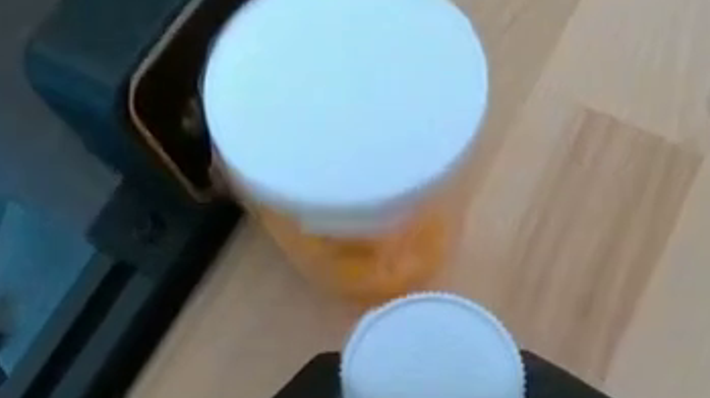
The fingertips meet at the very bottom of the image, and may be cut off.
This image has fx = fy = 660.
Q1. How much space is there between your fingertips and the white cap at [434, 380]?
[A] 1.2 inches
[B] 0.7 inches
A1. [B] 0.7 inches

